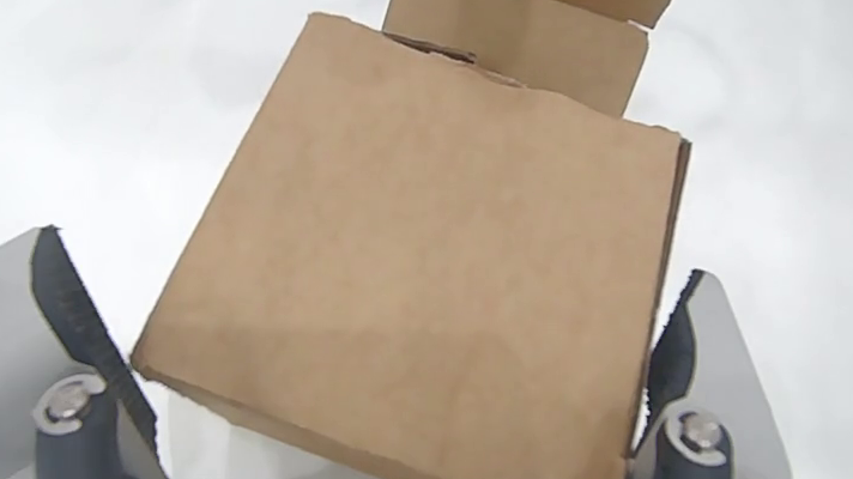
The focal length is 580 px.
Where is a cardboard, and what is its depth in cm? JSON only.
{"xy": [413, 284], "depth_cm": 9.5}
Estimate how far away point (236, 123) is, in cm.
19.8
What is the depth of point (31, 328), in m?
0.089
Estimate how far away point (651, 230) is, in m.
0.105
